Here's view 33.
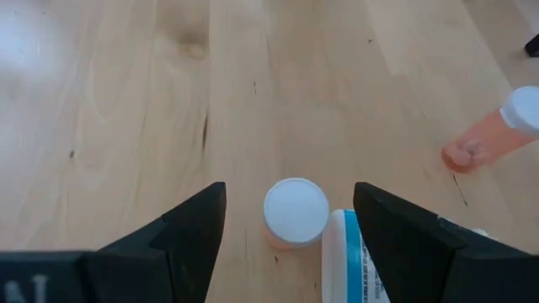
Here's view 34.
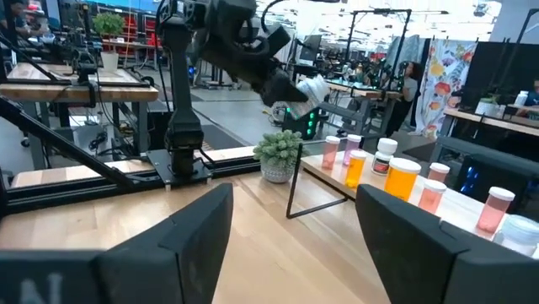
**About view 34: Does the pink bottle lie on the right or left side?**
right

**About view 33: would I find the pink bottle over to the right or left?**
right

